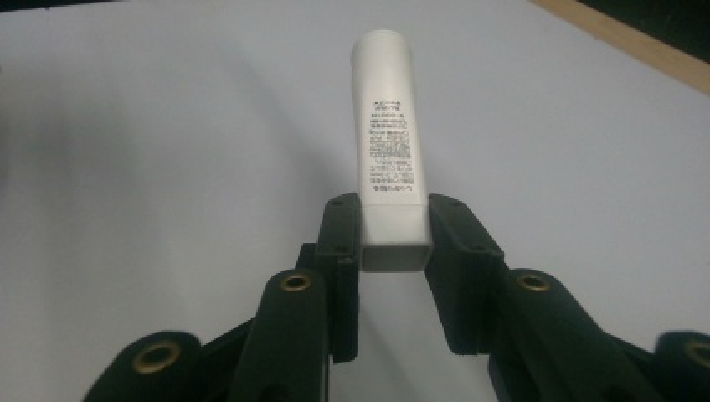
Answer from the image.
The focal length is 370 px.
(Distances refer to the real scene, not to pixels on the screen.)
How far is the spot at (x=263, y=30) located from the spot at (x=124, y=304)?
I get 21.7 centimeters.

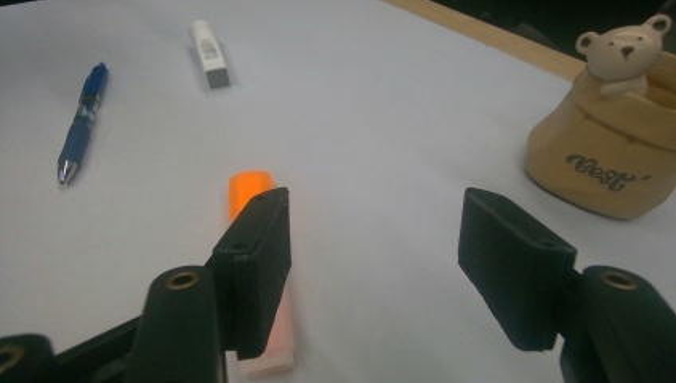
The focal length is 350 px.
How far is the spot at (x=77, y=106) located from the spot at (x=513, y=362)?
I get 33.6 centimeters.

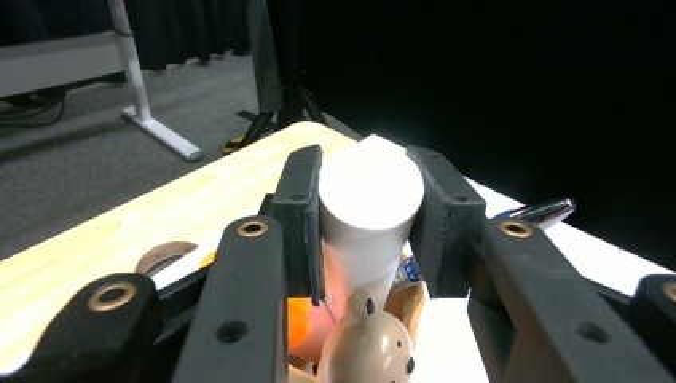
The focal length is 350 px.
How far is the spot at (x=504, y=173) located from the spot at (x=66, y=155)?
I get 156.6 centimeters.

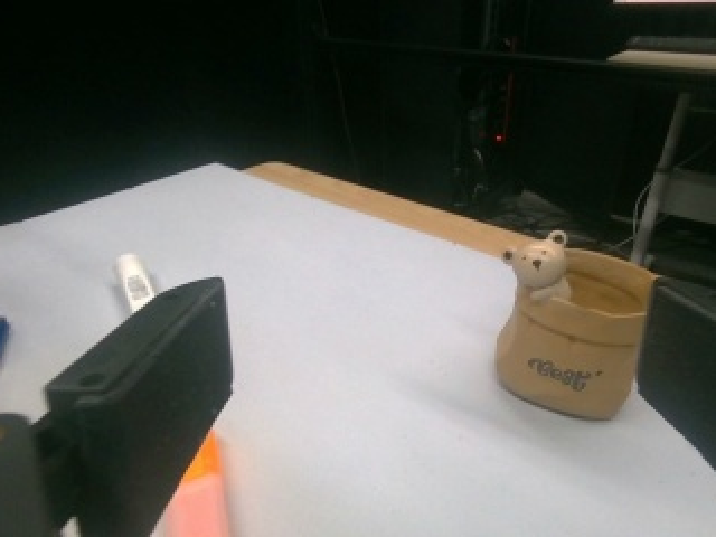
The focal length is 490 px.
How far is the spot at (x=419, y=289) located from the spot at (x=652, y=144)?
I get 163.2 centimeters.

